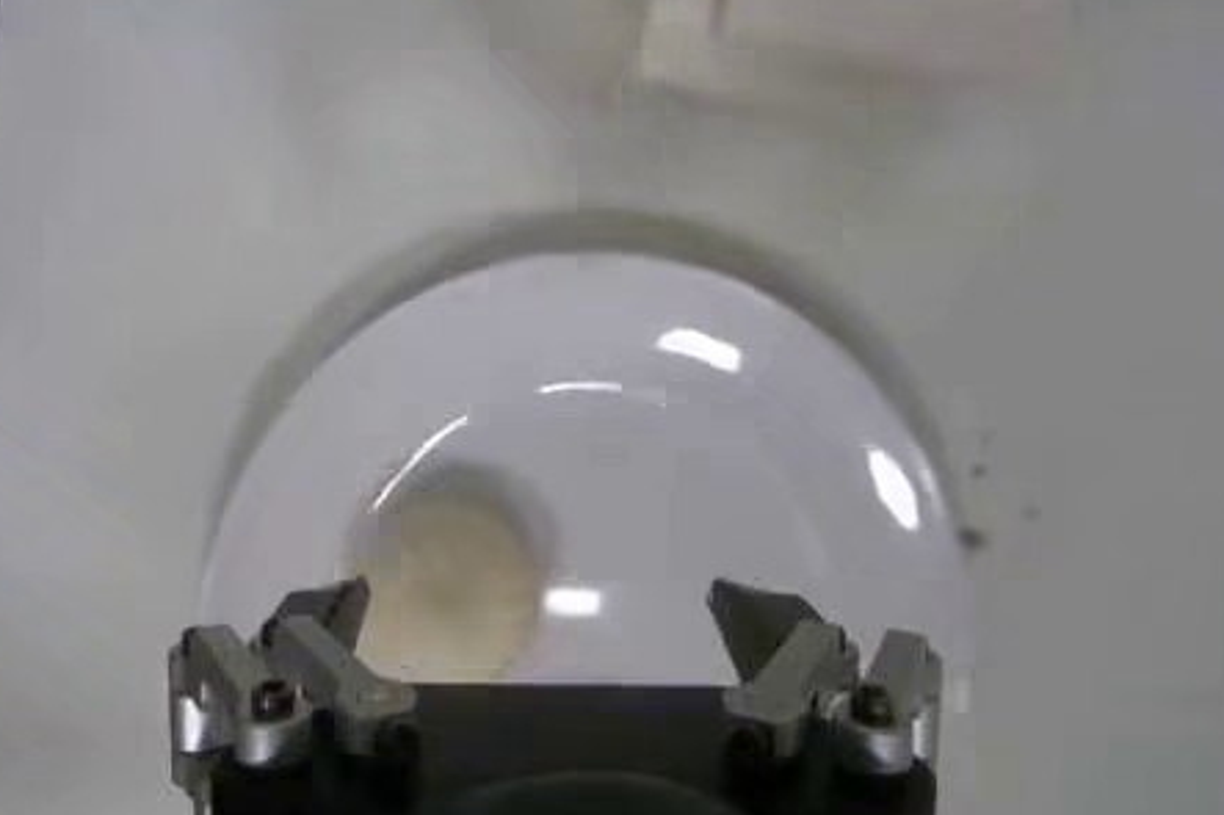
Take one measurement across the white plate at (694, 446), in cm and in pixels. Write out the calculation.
True size: about 27.5 cm
Opposite edges: (255, 449), (937, 489)
Size in pixels = sqrt((937 - 255)^2 + (489 - 449)^2) = 683 px
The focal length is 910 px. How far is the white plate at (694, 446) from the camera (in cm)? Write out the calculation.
Depth = focal length * true size / size in pixels = 910 * 27.5 / 683 = 36.6 cm
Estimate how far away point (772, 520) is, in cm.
37.4
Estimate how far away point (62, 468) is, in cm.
36.1
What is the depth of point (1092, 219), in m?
0.387
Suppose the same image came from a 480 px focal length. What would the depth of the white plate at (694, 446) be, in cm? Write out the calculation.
Depth = focal length * true size / size in pixels = 480 * 27.5 / 683 = 19.3 cm
